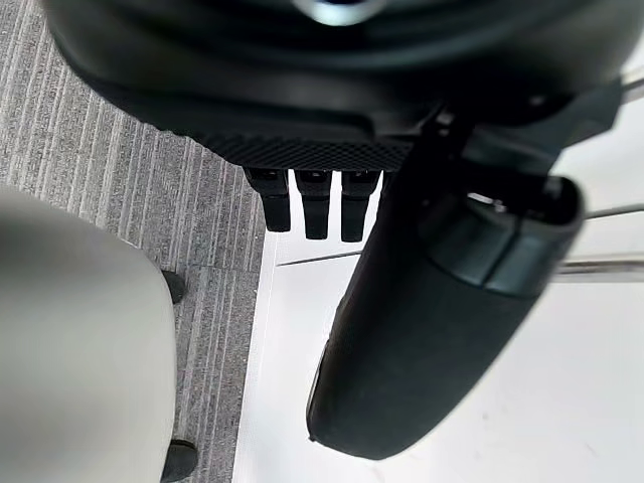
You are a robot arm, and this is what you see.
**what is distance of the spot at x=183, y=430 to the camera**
54.1 centimetres

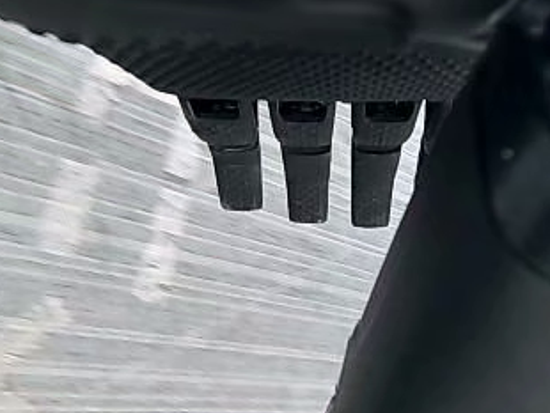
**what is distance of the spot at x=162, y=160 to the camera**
71.3 centimetres

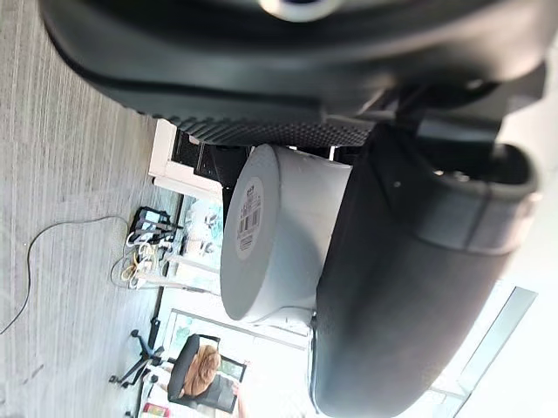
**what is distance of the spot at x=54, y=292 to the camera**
112.6 centimetres

